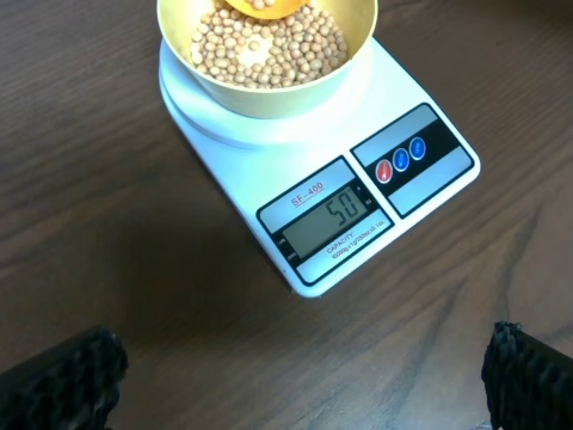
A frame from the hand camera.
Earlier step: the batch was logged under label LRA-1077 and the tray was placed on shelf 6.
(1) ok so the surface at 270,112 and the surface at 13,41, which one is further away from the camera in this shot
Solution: The surface at 13,41
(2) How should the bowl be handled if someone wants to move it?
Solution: Keep it level and lift it gently so that the contents don't spill out.
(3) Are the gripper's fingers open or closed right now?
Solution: They are open.
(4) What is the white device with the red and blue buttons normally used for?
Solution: It is normally used for weighing things, such as cooking ingredients.
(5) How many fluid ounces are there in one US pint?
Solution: There are 16 US fluid ounces in one US pint.
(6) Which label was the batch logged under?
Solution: The batch was logged under label LRA-1077.
